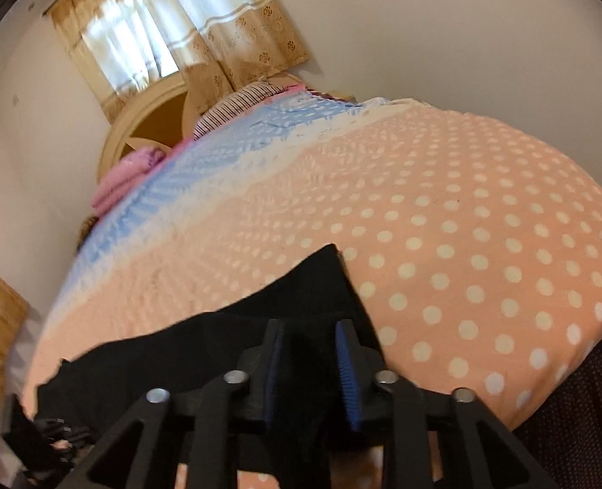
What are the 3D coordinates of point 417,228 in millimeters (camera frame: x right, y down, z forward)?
(74, -11, 155)

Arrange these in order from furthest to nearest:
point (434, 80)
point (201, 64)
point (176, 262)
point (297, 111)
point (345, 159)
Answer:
point (201, 64)
point (434, 80)
point (297, 111)
point (176, 262)
point (345, 159)

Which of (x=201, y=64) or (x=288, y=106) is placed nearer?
(x=288, y=106)

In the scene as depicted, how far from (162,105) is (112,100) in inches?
18.19

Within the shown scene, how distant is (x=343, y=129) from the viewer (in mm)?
417

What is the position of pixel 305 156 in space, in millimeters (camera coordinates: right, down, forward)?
(6, -141, 402)

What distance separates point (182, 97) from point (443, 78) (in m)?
1.662

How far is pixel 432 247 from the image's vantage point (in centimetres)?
14.0

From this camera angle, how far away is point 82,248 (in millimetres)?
1158

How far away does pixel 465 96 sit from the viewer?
3.255 feet

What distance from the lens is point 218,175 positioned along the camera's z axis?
24.41 inches

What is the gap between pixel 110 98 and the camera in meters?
1.339

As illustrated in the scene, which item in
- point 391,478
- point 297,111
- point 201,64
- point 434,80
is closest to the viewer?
point 391,478

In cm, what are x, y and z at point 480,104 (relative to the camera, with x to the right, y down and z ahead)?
(87.2, -70.9, 92.8)

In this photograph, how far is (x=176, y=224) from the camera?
20.78 inches

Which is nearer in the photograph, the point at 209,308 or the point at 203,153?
the point at 209,308

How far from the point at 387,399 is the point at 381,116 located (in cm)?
43.4

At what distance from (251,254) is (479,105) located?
1356 mm

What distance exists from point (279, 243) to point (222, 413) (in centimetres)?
18.2

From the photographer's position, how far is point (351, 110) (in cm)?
48.4

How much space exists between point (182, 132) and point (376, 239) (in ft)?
6.344

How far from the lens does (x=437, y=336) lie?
10.7 cm

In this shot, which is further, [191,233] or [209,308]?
[191,233]
